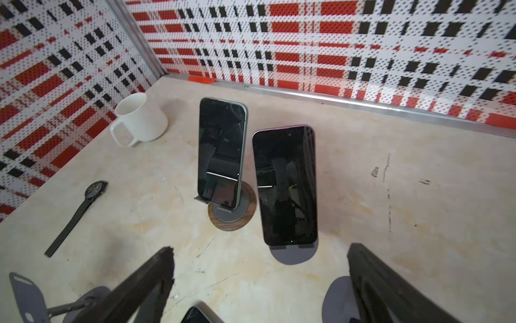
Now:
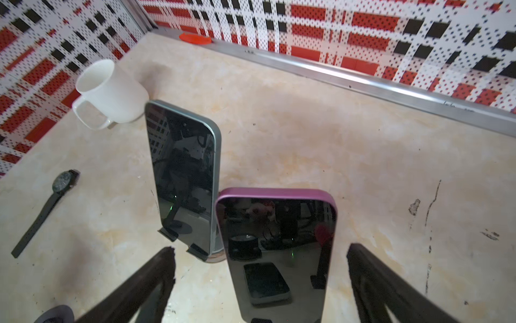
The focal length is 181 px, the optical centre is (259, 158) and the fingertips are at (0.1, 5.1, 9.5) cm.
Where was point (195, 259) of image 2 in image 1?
[218, 230]
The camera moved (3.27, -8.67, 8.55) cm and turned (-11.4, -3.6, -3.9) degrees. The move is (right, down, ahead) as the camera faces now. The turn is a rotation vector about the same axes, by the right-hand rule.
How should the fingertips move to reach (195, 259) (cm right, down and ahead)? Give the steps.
Match in image 1: (218, 230)
Lens distortion: small
Corrected for the turn = (218, 230) rotated by (11.4, 3.6, 3.9) degrees = (228, 188)
Parallax in y = 188 - 259 = -71 px
Pixels from centre = 188 - 158 = 30 px
Depth = (focal length * move down - pixels from centre * move ahead) / parallax = (181 * (-8.67) - 30 * 8.55) / (-71) = (-1569.27 - 256.5) / (-71) = -1825.77 / (-71) = 25.7 cm
Right of the camera ~ -9.2 cm
Down from the camera ~ 13.3 cm
From the fingertips = (right, down, depth) - fingertips = (-9.2, 13.3, 25.7) - (0.1, 5.1, 9.5) = (-9.3, 8.2, 16.2) cm
Would the fingertips close on that exact spot? no
